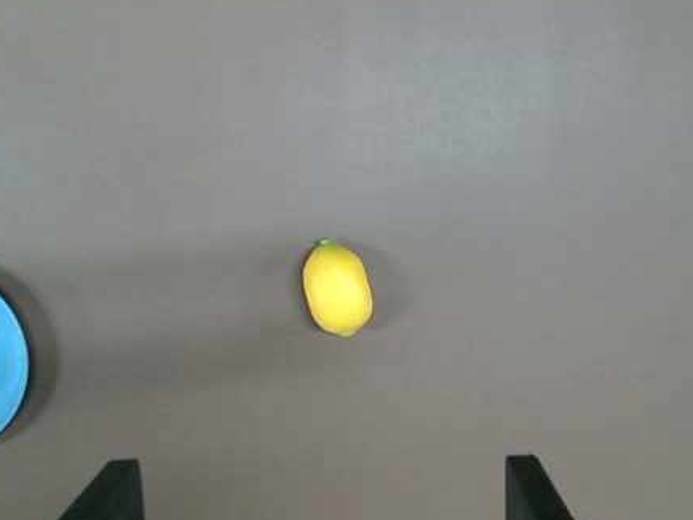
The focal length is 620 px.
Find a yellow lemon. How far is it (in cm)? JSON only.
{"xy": [336, 284], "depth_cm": 54.9}
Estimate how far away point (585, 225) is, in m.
0.616
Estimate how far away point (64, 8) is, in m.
0.576
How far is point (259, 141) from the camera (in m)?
0.596
